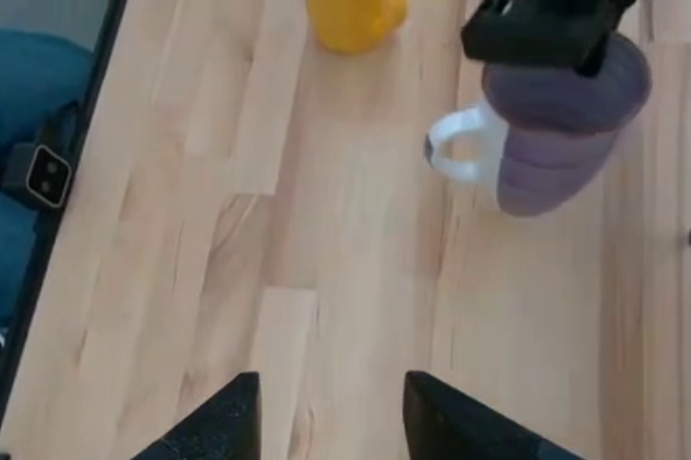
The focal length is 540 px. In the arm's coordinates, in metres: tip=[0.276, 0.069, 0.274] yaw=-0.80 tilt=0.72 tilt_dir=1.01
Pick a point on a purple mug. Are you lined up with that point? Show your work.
Purple mug: at (556, 134)
Going straight down, the gripper lands at: (384, 456)
Offset right in the image ≈ 0.105 m
Offset up in the image ≈ 0.159 m
Image right, in the arm's axes = (cos(yaw), sin(yaw)) = (cos(-0.80), sin(-0.80)) = (0.697, -0.717)
Image up, in the arm's axes = (-sin(yaw), cos(yaw)) = (0.717, 0.697)
Move = offset right * image right + offset up * image up = 0.105 * (0.697, -0.717) + 0.159 * (0.717, 0.697) = (0.187, 0.036) m
Goal = tip + move = (0.276, 0.069) + (0.187, 0.036) = (0.463, 0.105) m
Length of the move = sqrt(0.187^2 + 0.036^2) = 0.190 m
Lined up (within 0.02 m)? 0.190 >= 0.02, so no
